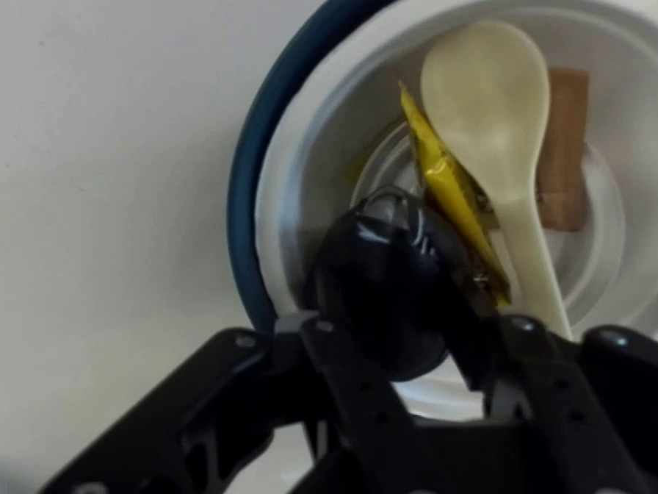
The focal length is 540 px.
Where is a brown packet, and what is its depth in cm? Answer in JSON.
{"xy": [564, 149], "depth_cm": 17.5}
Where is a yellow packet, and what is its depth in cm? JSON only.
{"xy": [443, 175], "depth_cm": 17.8}
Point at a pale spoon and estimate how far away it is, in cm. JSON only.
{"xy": [487, 90], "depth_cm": 16.4}
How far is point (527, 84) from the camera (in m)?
0.160
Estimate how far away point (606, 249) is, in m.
0.194
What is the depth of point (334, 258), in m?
0.167
